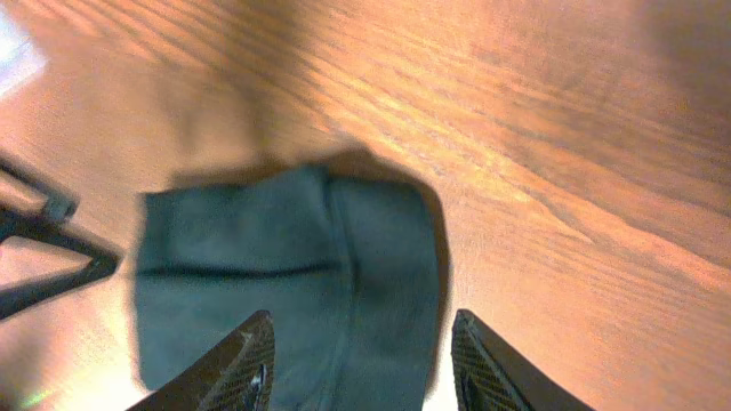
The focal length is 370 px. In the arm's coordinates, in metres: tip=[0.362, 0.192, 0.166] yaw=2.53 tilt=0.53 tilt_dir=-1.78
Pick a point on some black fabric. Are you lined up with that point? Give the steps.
Black fabric: at (303, 246)
Going straight down, the gripper lands at: (418, 265)
Gap right in the image ≈ -0.083 m
Gap up in the image ≈ 0.012 m
Image right, in the arm's axes = (cos(yaw), sin(yaw)) = (cos(2.53), sin(2.53)) = (-0.819, 0.574)
Image up, in the arm's axes = (-sin(yaw), cos(yaw)) = (-0.574, -0.819)
Move = gap right * image right + gap up * image up = -0.083 * (-0.819, 0.574) + 0.012 * (-0.574, -0.819) = (0.061, -0.057) m
Target = tip + move = (0.362, 0.192) + (0.061, -0.057) = (0.423, 0.135) m
Distance to move = sqrt(0.061^2 + (-0.057)^2) = 0.083 m
Lined up (within 0.02 m)? 0.083 >= 0.02, so no
